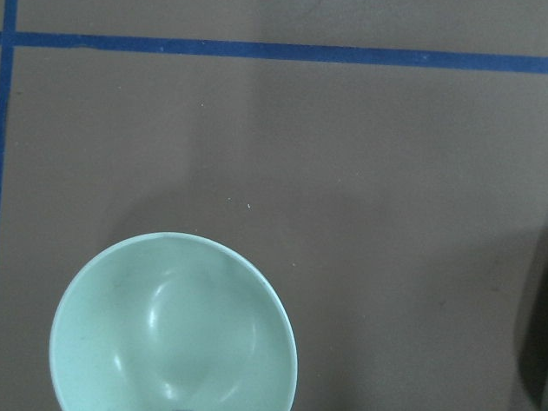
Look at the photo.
point column 195, row 190 camera range (mm) = 266
point column 371, row 25 depth value (mm) = 251
camera range to point column 122, row 346 (mm) = 255
depth at point column 83, row 207 (mm) = 275
distance from camera to point column 471, row 101 (mm) = 246
point column 404, row 198 range from camera (mm) = 252
point column 43, row 34 depth (mm) = 276
